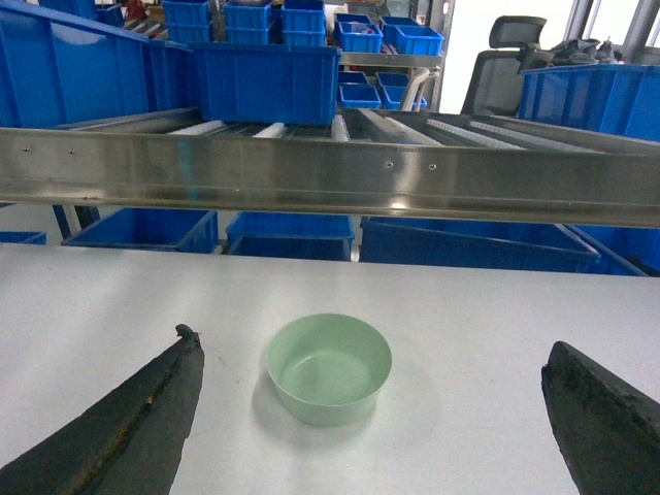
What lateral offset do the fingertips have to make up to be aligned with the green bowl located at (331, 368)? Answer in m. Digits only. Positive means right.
-0.022
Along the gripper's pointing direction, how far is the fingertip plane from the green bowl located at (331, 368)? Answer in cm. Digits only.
24.3
